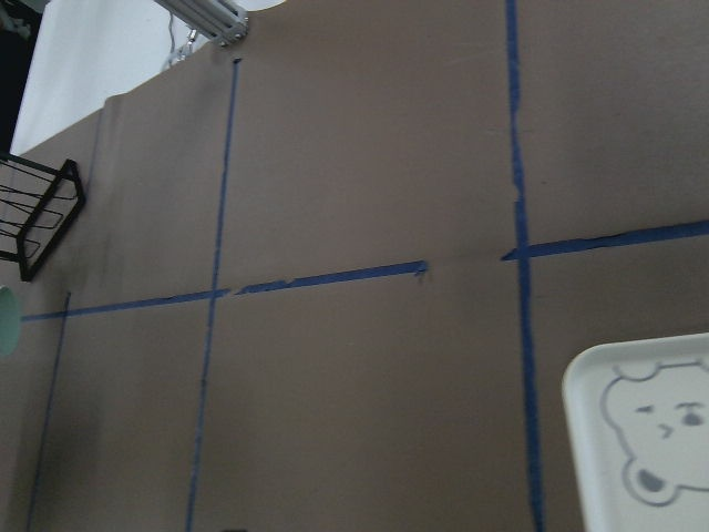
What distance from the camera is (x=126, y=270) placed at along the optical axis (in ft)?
2.58

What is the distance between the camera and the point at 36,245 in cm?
102.4

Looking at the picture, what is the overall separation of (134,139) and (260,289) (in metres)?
0.45

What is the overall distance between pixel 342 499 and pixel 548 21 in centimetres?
46.5

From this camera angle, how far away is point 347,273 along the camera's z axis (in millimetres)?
522

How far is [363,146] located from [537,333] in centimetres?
27.0

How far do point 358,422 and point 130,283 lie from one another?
470 millimetres

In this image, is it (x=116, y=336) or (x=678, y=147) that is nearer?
(x=678, y=147)

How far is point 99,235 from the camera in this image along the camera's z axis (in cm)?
86.8

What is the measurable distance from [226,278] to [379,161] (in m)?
0.25

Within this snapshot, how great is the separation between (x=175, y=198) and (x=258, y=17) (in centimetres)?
28.4

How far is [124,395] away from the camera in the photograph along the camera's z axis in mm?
714

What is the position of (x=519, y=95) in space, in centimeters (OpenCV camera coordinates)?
(14.4, -14.8, 45.1)

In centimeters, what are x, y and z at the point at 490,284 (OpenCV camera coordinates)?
(11.2, 1.7, 42.7)

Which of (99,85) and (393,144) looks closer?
(393,144)

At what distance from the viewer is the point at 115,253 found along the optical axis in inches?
32.28

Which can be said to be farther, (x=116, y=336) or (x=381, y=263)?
(x=116, y=336)

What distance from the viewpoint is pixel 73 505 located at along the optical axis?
729 mm

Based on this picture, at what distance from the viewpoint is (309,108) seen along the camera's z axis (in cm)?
61.6

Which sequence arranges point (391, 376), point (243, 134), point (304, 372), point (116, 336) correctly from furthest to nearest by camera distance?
point (116, 336), point (243, 134), point (304, 372), point (391, 376)

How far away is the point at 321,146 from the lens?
1.927 ft

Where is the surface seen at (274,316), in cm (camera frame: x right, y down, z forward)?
(-9.1, 5.8, 57.2)

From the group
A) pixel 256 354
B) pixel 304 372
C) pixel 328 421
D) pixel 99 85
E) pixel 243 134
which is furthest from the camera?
pixel 99 85
